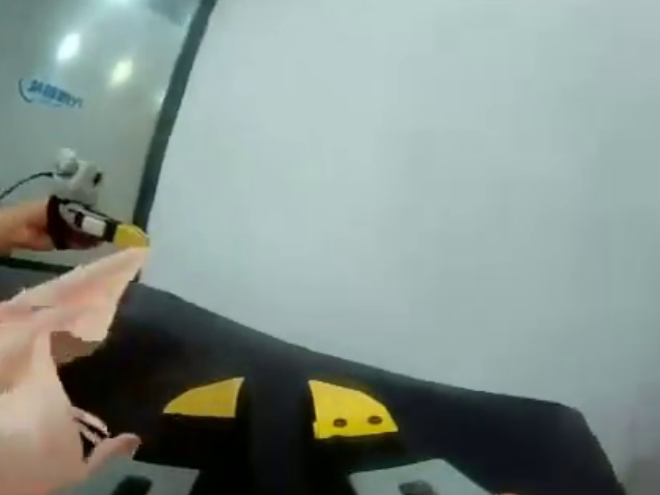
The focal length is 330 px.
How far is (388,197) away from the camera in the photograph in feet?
2.089

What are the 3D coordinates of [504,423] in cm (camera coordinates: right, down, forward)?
(24.6, 23.8, 36.2)

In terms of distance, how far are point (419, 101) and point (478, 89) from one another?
0.128 meters

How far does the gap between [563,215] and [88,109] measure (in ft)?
4.093

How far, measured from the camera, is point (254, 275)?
2.545 feet

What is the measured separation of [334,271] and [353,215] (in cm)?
12.1

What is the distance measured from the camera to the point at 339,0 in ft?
2.467

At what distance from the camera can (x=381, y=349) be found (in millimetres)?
606

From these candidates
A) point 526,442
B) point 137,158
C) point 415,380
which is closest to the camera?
point 526,442

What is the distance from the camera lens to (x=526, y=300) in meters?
0.486

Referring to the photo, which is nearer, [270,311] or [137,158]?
[270,311]

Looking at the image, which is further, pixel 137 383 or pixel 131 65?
pixel 131 65

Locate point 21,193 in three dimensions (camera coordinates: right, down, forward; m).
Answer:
(-0.868, -0.145, 0.630)

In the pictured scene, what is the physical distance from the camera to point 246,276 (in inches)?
31.03

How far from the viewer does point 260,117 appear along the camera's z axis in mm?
831

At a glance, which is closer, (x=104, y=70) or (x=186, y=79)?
(x=104, y=70)

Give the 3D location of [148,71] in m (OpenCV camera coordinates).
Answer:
(-0.626, -0.627, 0.931)

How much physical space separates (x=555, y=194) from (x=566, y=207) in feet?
0.098

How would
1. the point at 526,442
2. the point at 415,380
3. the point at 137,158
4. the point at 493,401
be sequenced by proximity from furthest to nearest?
the point at 137,158 → the point at 415,380 → the point at 493,401 → the point at 526,442

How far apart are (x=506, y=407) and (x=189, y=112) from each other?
1180 mm

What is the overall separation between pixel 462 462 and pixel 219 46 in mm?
1277

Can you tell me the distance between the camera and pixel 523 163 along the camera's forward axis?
0.509m

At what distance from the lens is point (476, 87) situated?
22.12 inches
